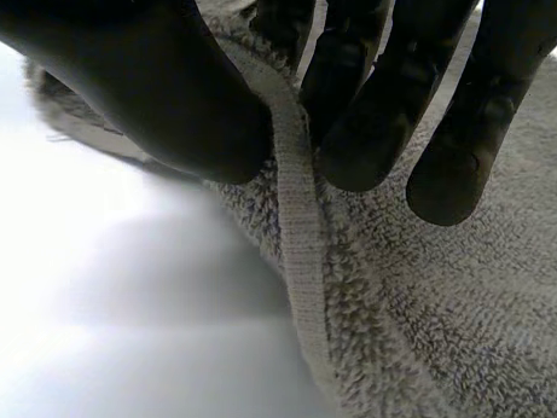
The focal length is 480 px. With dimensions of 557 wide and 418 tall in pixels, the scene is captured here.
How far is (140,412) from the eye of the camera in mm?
133

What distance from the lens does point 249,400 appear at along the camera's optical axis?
143mm

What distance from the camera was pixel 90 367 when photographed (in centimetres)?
13.7

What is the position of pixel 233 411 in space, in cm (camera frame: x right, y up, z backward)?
(-1.3, -6.0, -14.0)

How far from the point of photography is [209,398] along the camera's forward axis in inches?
5.53

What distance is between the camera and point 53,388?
0.432ft

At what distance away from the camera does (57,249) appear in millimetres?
156

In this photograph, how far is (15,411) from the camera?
0.127m

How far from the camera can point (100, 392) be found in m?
0.134

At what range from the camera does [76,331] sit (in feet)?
0.467
